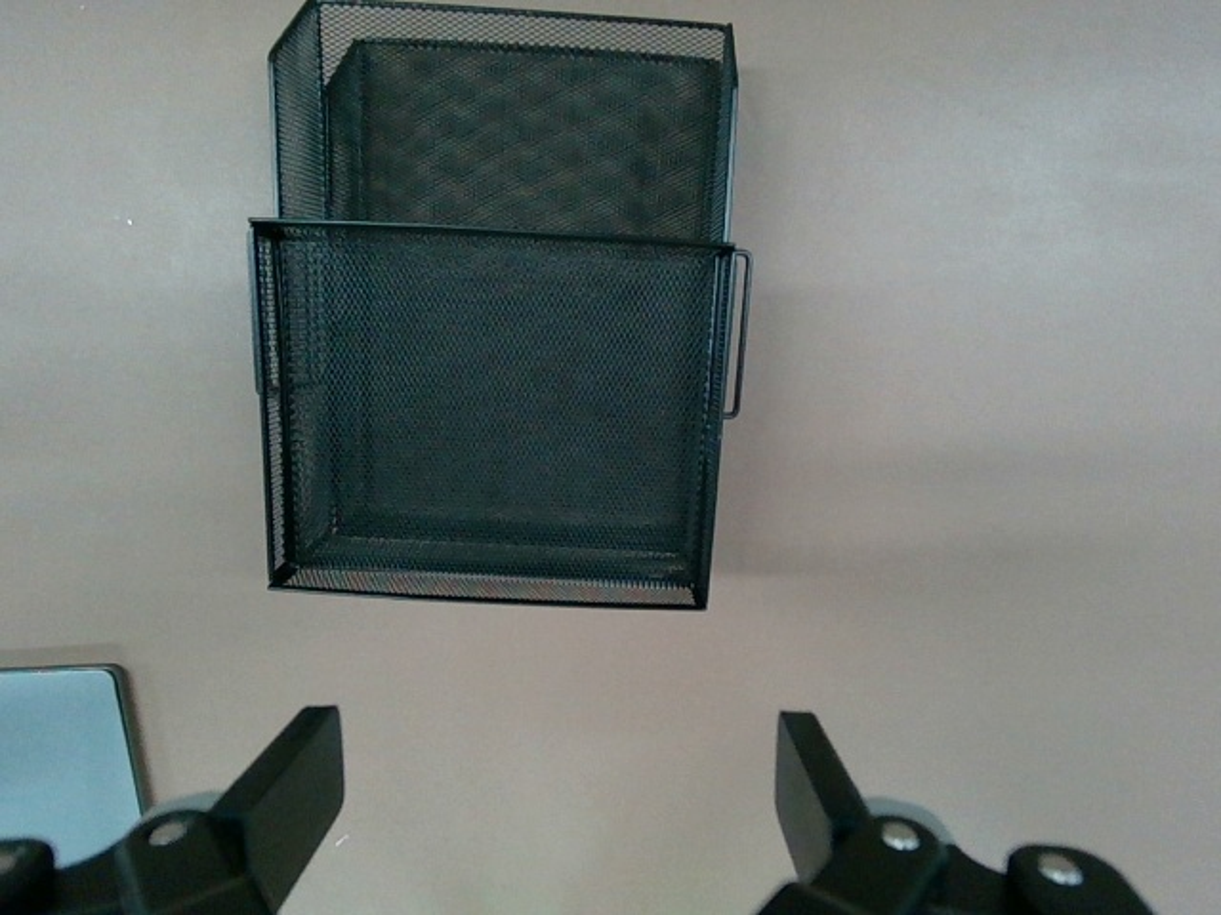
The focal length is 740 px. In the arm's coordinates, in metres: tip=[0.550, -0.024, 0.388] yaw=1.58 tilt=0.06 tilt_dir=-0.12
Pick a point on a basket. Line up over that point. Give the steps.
Basket: pixel (498, 418)
Where the gripper would land: (598, 454)
Offset right in the picture ≈ -0.070 m
Offset up in the picture ≈ 0.027 m
Picture right, in the arm's axes = (cos(yaw), sin(yaw)) = (cos(1.58), sin(1.58)) = (-0.009, 1.000)
Picture up, in the arm's axes = (-sin(yaw), cos(yaw)) = (-1.000, -0.009)
Move = offset right × picture right + offset up × picture up = -0.070 × (-0.009, 1.000) + 0.027 × (-1.000, -0.009) = (-0.026, -0.070) m
Goal = tip + move = (0.550, -0.024) + (-0.026, -0.070) = (0.524, -0.094) m
Length of the move = √((-0.026)² + (-0.070)²) = 0.075 m
Lined up before the move (within 0.02 m)? 0.075 ≥ 0.02, so no
